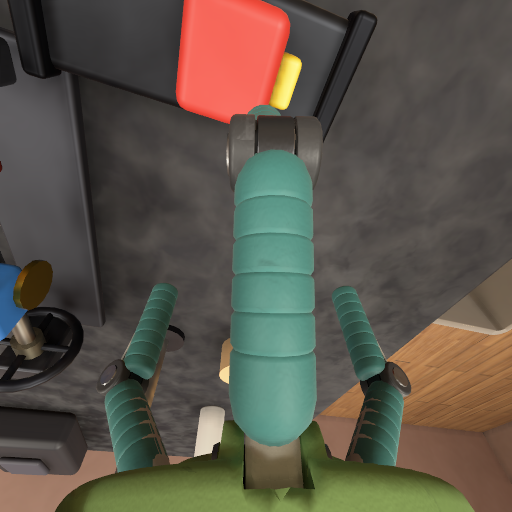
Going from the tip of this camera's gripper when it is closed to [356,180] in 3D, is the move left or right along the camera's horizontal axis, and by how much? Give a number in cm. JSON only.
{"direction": "right", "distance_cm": 10.1}

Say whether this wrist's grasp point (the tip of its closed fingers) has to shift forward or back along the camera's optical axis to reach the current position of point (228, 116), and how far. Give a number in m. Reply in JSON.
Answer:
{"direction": "forward", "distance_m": 0.028}

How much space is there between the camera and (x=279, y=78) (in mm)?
156

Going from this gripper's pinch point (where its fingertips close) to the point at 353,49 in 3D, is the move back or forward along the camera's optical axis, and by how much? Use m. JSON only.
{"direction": "forward", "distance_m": 0.029}

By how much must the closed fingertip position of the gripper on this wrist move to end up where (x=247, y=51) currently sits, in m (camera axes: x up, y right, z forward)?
(0.105, -0.005, 0.007)

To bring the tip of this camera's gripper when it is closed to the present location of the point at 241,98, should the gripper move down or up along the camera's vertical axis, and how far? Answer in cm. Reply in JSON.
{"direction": "up", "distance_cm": 8.8}

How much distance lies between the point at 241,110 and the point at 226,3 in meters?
0.046

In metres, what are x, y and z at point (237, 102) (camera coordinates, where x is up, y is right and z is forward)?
(0.089, -0.011, 0.154)

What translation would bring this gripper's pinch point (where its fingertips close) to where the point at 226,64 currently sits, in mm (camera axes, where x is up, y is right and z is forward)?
(100, -17, 11)

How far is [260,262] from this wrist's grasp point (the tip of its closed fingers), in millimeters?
92

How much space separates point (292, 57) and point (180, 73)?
64 millimetres

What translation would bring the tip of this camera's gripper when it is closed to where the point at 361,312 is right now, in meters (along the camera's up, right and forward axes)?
(-0.031, 0.052, 0.001)

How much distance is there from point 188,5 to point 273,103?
2.46 inches

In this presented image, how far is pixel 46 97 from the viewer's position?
197mm

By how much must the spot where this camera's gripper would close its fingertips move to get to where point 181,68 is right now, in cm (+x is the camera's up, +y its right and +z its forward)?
(10.0, -4.1, 1.3)

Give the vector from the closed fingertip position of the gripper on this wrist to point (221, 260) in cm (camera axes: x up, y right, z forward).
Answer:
(-0.8, -4.4, 20.4)

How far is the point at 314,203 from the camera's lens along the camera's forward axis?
283 millimetres

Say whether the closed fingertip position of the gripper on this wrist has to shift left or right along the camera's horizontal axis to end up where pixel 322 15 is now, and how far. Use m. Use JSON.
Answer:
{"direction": "right", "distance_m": 0.039}

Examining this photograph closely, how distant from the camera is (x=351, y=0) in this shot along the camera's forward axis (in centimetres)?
18.1

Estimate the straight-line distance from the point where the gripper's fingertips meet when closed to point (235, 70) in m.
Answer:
0.100
